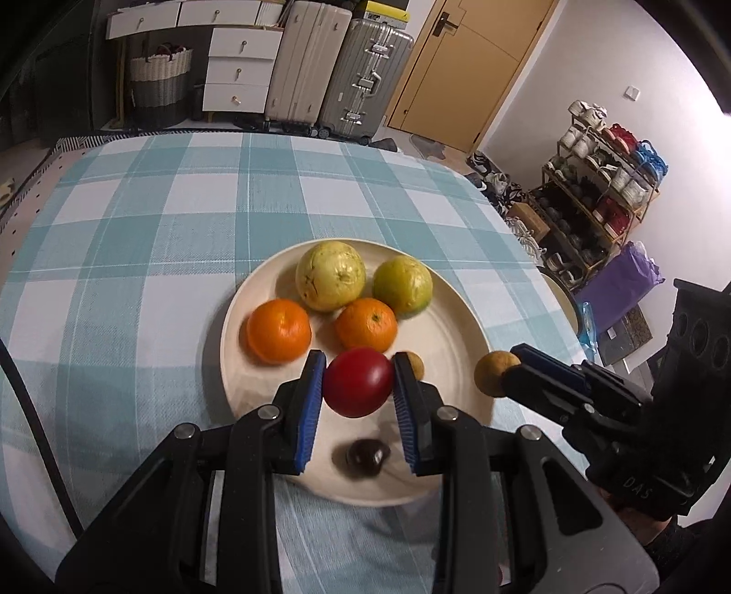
distance from camera to the red round fruit @ <358, 381>, in centimeters? No need to be exact. That's 11 centimetres.
How much larger is the depth of the point at <568, 155> than that of the round cream plate @ <461, 320>, in centimeters? No need to be exact. Around 105 centimetres, I think.
how far the round cream plate @ <461, 320> from the point at <385, 100>
In centimeters, please. No need to be exact. They're about 148 centimetres apart.
I need the actual distance from the point at <475, 446> to the red round fruit @ <358, 381>, not the on-screen one. In centimeters, please. No need to be exact. It comes to 5 centimetres.
